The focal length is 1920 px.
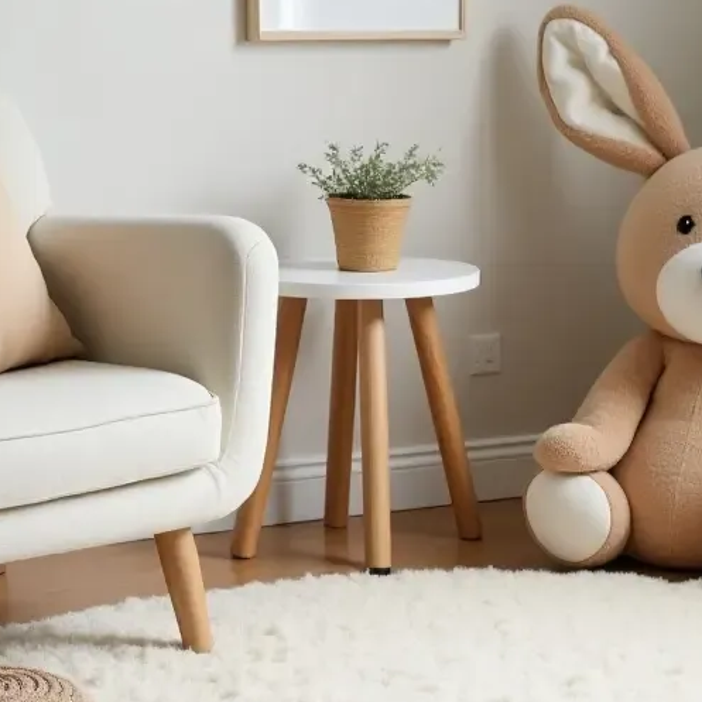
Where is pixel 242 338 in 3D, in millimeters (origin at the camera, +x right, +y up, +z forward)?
(-163, 19, 2909)

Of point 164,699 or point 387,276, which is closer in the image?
point 164,699

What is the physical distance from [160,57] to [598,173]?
3.18 feet

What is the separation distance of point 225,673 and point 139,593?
0.53m

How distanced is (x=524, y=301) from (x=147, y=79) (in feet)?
3.06

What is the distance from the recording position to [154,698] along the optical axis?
2.71 m

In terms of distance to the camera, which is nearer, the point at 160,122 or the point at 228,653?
the point at 228,653

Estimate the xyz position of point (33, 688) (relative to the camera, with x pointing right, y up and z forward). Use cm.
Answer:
(-40, -43, 245)

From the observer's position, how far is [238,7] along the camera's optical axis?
145 inches

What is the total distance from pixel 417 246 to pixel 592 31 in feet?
1.82

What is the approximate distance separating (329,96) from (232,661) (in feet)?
4.39

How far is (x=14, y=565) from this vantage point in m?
3.52

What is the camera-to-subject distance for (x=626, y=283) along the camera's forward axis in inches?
142

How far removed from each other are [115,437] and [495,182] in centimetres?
145

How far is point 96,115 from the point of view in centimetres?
362

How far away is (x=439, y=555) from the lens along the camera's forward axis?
3.59 m

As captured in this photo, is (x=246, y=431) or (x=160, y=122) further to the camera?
(x=160, y=122)

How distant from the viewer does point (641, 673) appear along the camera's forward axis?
9.20ft

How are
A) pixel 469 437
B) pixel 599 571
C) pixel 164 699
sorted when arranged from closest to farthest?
pixel 164 699 → pixel 599 571 → pixel 469 437

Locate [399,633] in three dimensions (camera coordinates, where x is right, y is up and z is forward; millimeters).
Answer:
(75, -443, 3014)

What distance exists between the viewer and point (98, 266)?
3109 millimetres

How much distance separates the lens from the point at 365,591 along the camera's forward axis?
10.7ft

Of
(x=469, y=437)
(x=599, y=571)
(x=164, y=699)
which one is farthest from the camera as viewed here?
(x=469, y=437)
